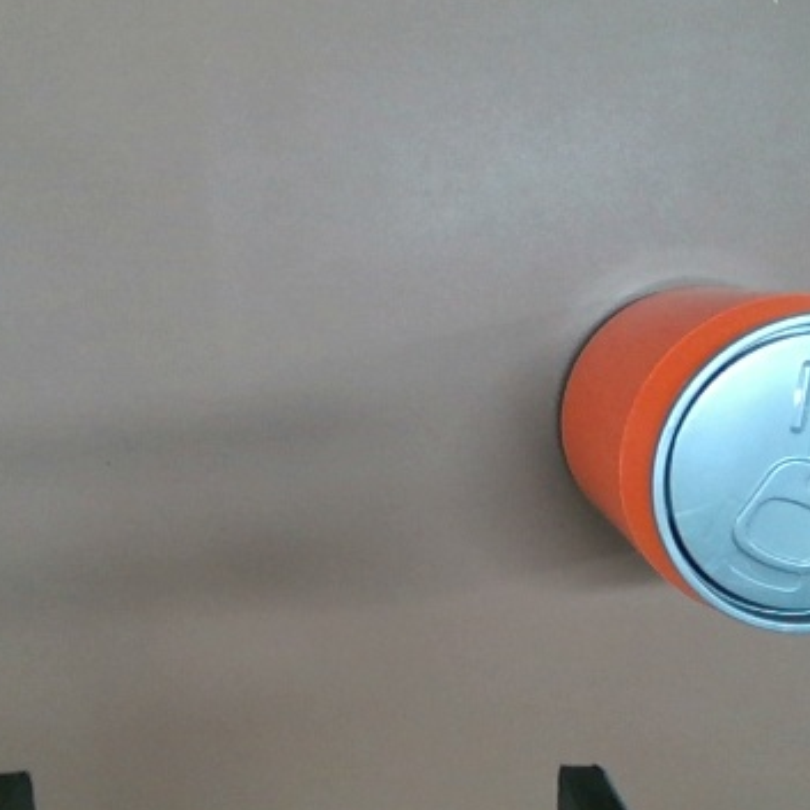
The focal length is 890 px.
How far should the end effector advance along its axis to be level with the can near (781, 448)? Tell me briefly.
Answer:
The gripper's remaining advance to be level with the can near (781, 448) is 11.1 in.
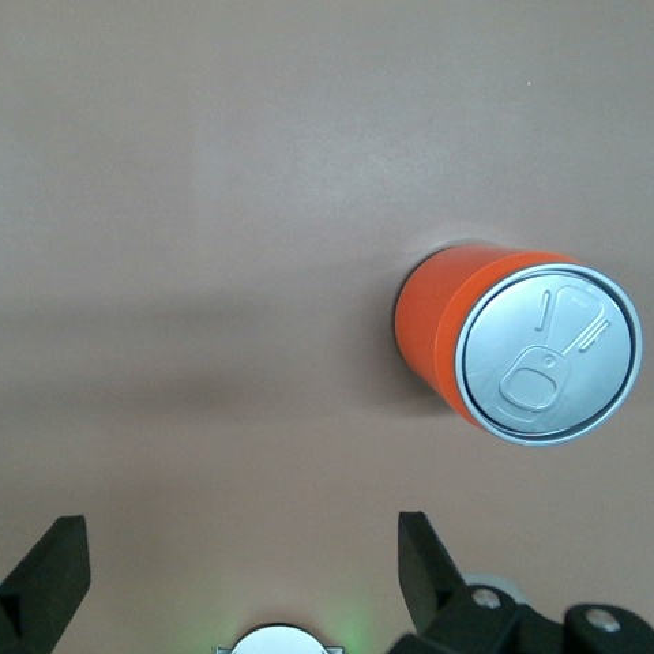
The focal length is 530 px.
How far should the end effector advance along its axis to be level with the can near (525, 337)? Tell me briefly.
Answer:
The gripper's remaining advance to be level with the can near (525, 337) is 11.7 in.
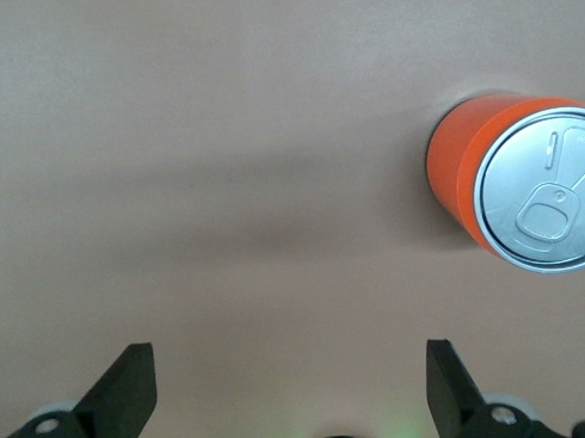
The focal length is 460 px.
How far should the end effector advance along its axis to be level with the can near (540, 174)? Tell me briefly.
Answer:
The gripper's remaining advance to be level with the can near (540, 174) is 11.2 in.
